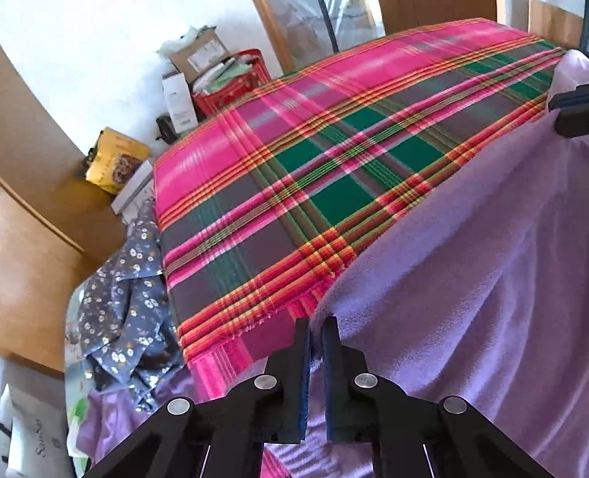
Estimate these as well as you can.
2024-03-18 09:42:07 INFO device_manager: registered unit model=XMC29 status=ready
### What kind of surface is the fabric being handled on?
A plaid-covered table

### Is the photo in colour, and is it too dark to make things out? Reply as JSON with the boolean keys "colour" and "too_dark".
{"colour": true, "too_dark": false}

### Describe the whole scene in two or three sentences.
A black gripper is holding a piece of light purple fabric over a surface covered with a bright plaid cloth. A dark patterned cloth lies off to the left. Boxes and a red basket sit in the background near a white wall.

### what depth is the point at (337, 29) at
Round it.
135 cm.

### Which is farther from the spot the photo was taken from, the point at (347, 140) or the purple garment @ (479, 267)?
The point at (347, 140).

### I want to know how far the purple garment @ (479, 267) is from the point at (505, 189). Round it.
6 cm.

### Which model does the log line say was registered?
XMC29

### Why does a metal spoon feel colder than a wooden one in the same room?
Metal conducts heat away from your hand faster than wood does.

